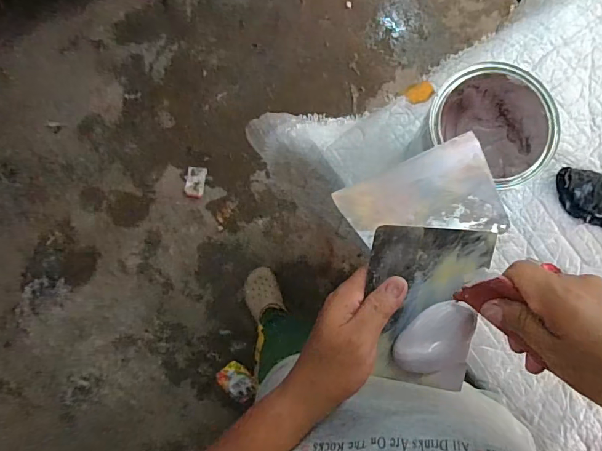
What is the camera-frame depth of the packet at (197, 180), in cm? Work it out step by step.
Edges: (197, 167), (192, 197)
Actual span across the line of sight ≈ 10.8 cm
Apparent span = √((197 - 192)² + (197 - 167)²) = 30 px
Focal length ≈ 420 px
Depth = focal length × actual span / apparent span = 420 × 10.8 / 30 = 151.2 cm
